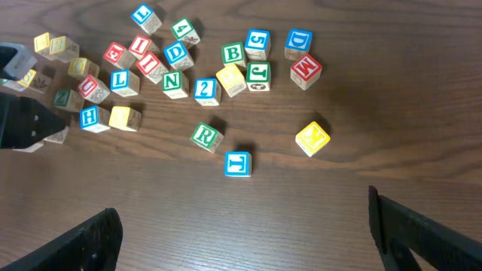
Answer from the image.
- Were the wrist camera rolled upside down about its lens axis, would the blue-topped cube seen at (238,168) show up to the right or left of the yellow cube seen at (124,120)?
- Left
- Treated as a south-up map, would the blue-topped cube seen at (238,168) lie to the south of the yellow cube seen at (124,120)?
- No
- Drag the yellow cube seen at (124,120) horizontally toward the nearest side edge of the frame. Which of its sides is at the front, left or right?
- Left
